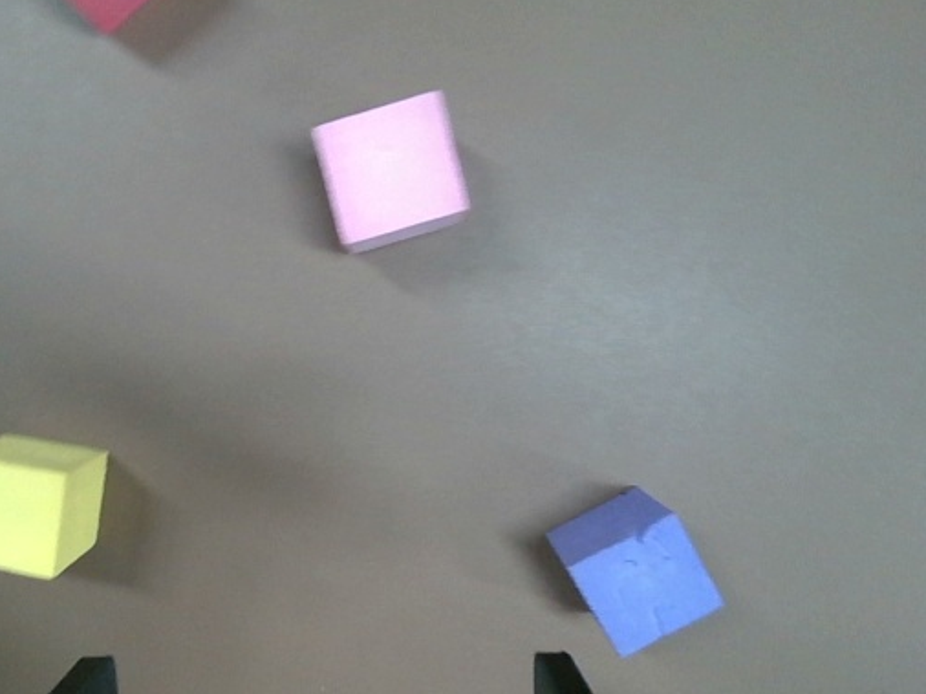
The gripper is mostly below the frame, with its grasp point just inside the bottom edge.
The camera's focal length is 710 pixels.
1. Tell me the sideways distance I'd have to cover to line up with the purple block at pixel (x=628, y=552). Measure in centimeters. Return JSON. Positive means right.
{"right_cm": 14.6}
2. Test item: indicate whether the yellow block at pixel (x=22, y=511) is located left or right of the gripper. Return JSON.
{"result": "left"}
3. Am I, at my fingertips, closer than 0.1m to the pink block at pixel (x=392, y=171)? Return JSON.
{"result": false}
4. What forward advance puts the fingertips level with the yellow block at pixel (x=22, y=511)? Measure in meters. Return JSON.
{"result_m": 0.206}
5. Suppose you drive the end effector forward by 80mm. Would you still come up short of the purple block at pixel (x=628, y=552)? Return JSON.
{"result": true}
